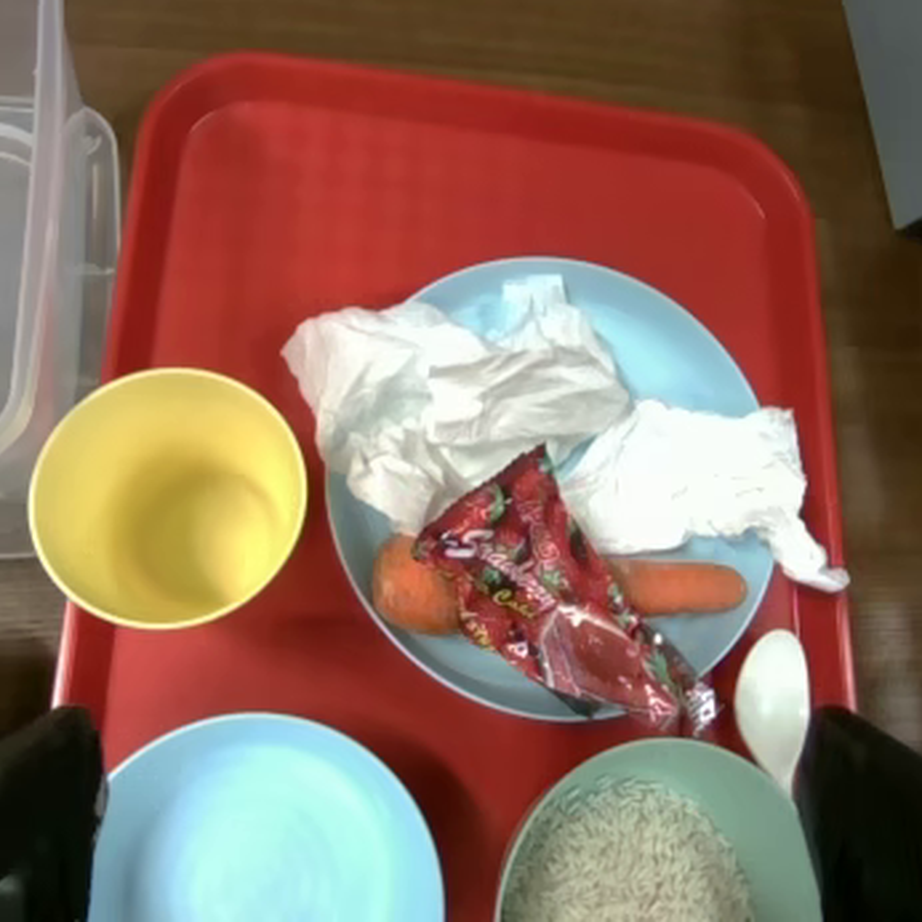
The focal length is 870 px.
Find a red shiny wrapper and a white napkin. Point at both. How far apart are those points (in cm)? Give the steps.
Red shiny wrapper: at (550, 616), depth: about 30.6 cm
White napkin: at (438, 398), depth: about 30.8 cm
Difference in the image plane: about 8.7 cm
Depth difference = 30.8 - 30.6 = 0.2 cm
Distance = sqrt(difference in the image plane^2 + depth difference^2) = sqrt(8.7^2 + 0.2^2) = 8.7 cm
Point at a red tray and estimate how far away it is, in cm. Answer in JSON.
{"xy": [337, 179], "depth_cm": 37.5}
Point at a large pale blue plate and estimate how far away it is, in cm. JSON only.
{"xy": [680, 371], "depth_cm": 37.0}
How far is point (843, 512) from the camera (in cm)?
38.3
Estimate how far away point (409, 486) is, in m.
0.291
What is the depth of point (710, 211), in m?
0.409
